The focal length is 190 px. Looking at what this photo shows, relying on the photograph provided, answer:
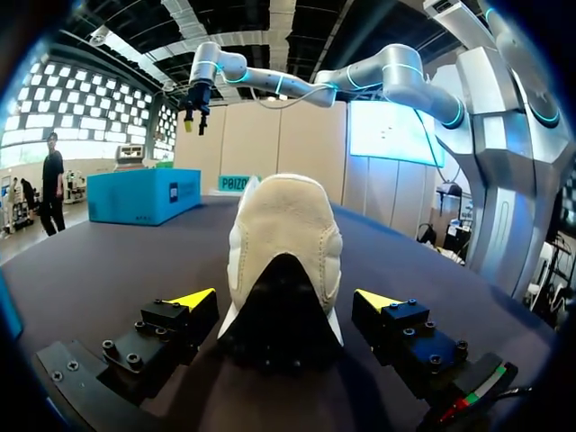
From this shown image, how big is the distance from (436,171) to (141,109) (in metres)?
8.268

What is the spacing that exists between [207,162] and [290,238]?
265.0cm

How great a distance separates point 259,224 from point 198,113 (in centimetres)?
290.9

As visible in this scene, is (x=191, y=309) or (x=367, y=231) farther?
(x=367, y=231)

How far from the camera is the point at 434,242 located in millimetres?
2053

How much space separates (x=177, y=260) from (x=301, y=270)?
22.9 cm

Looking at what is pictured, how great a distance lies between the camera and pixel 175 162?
2393mm

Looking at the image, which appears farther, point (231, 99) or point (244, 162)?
point (231, 99)

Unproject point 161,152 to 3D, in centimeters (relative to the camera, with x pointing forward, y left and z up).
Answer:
(528.6, 435.0, 236.3)

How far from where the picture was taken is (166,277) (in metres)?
0.194

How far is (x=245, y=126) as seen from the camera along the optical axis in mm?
2202

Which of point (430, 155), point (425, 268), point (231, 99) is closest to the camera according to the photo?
point (425, 268)

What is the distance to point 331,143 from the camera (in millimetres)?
2086

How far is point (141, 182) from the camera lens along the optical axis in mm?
353

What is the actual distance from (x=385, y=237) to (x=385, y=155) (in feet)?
5.311

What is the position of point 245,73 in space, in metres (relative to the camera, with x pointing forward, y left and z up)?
(0.556, 0.158, 0.563)

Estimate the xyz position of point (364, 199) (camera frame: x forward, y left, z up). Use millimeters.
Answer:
(2228, -966, 262)

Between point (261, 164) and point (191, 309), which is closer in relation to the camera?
point (191, 309)

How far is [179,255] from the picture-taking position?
0.261 meters

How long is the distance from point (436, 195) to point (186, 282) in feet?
10.650

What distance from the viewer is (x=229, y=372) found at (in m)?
0.093

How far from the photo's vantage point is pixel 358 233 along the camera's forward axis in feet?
1.465

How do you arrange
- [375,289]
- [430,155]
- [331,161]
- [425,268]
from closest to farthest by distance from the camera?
[375,289]
[425,268]
[430,155]
[331,161]
